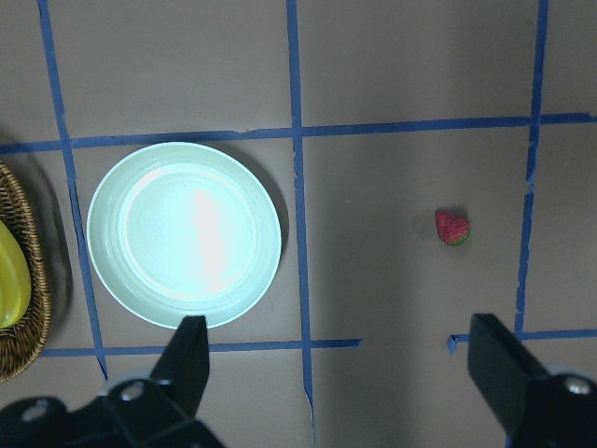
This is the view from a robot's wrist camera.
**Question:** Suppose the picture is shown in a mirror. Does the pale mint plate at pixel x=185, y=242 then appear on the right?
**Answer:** Yes

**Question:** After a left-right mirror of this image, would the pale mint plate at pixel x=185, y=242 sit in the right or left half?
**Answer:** Right

